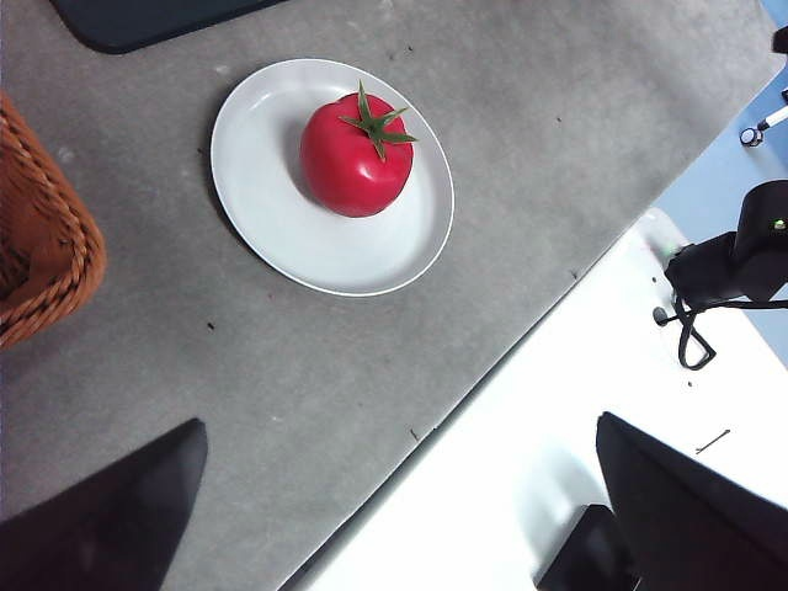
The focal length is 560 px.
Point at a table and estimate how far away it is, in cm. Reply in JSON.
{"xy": [528, 161], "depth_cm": 52.5}
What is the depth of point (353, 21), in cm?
47.6
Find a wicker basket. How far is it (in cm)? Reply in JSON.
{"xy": [38, 234], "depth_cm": 29.4}
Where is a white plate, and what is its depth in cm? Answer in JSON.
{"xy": [276, 222], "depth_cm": 39.3}
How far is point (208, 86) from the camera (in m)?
0.401
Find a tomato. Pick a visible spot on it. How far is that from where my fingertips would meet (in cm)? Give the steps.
Where the fingertips would meet: at (407, 430), depth: about 12.3 cm
Tomato: at (356, 156), depth: about 36.3 cm
Forward = object depth - fingertip depth = 36.3 - 12.3 = 24.0 cm
Right of the fingertips: about -3.1 cm
Down from the fingertips: about -12.0 cm
Total distance = sqrt(forward^2 + right^2 + down^2) = sqrt(24.0^2 + (-3.1)^2 + (-12.0)^2) = 27.0 cm
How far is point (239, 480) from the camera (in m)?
0.343
